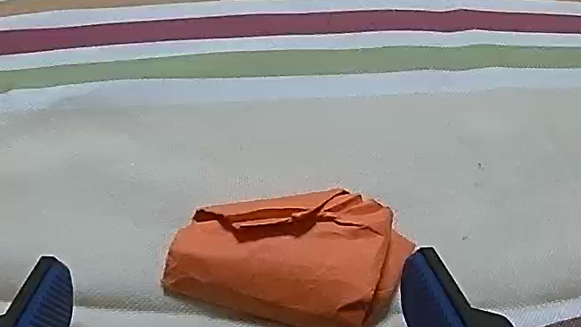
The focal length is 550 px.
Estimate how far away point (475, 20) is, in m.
0.20
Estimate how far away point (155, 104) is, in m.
0.17
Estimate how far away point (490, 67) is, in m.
0.18
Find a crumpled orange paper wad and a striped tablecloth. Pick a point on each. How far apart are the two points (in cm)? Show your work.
Crumpled orange paper wad: at (286, 272), depth ≈ 12.1 cm
Striped tablecloth: at (139, 79), depth ≈ 17.4 cm
Offset in the image plane ≈ 6.4 cm
Depth offset = 17.4 - 12.1 = 5.3 cm
Total distance = √(offset in the image plane² + depth offset²) = √(6.4² + 5.3²) = 8.3 cm
